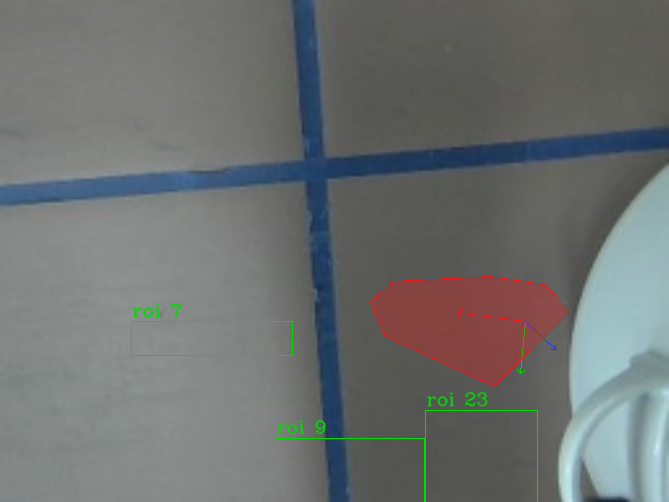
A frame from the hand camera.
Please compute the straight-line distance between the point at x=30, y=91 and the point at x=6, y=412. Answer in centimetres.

16 cm

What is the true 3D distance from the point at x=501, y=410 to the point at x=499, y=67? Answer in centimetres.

16 cm

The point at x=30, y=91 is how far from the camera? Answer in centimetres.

40 cm

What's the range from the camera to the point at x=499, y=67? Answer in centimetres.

42 cm

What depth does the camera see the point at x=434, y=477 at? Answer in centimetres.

46 cm

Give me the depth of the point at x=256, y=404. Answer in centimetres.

45 cm

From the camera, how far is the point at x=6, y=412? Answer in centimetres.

44 cm

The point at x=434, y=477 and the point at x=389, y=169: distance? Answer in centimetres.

15 cm

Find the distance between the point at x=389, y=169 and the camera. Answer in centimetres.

42 cm

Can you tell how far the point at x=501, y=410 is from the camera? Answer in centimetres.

45 cm

